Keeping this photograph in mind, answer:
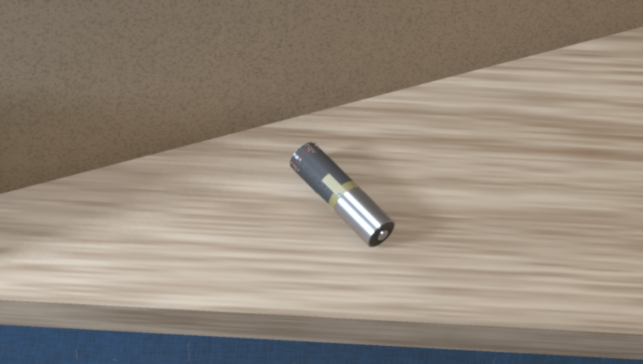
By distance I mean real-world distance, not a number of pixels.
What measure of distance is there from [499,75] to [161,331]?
0.24 metres

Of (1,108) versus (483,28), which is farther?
(483,28)

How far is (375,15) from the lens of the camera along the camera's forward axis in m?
0.64

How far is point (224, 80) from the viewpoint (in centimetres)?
64.4

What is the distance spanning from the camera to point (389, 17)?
648mm

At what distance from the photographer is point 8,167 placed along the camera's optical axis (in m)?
0.64

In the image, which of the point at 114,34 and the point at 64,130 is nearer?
the point at 114,34

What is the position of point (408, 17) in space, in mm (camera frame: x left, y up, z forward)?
(-46, 87, 653)

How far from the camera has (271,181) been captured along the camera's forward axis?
66.2cm

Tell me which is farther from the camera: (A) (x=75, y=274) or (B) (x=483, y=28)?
(B) (x=483, y=28)

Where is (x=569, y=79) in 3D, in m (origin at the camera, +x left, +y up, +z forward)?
(-0.141, 0.059, 0.706)

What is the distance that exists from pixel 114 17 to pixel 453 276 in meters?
0.21

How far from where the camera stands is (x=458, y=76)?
70.6 cm

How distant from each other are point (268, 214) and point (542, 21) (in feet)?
0.63

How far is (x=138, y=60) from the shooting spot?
611 mm

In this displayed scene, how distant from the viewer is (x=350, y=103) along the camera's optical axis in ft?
2.28

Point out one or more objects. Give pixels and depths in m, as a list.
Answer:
- battery (342, 194): 0.636 m

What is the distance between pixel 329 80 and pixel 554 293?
166 mm
